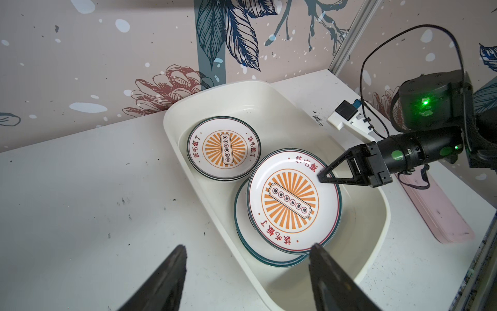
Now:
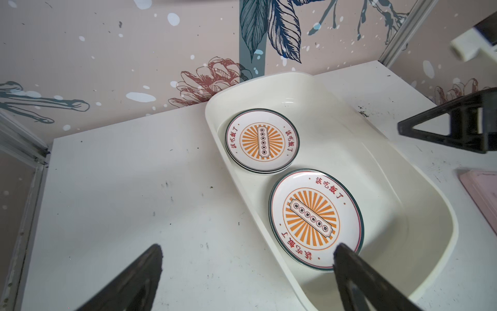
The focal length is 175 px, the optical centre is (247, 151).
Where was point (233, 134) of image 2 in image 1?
[195, 143]
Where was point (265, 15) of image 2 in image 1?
[222, 25]
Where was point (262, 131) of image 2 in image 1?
[225, 138]
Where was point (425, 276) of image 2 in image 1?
[367, 258]
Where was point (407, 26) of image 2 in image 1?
[348, 40]
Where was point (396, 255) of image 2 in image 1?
[347, 243]
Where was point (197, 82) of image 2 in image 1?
[154, 90]
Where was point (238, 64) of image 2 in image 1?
[197, 72]
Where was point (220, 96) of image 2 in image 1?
[180, 104]
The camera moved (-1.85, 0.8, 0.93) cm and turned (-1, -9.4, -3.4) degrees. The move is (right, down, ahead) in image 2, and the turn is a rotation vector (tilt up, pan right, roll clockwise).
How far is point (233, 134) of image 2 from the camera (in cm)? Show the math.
In image 1: (195, 143)
Lens distortion: small
With the camera's turn undone = (195, 143) rotated by (1, 9.4, 3.4) degrees = (226, 138)
Parallax in x = 226 − 233 = -7 px, too small to triangulate
Estimated depth ≈ 43.3 cm
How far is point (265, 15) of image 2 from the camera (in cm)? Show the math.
In image 1: (222, 25)
Lens distortion: small, but non-square pixels can throw off triangulation
Estimated depth ≈ 44.5 cm
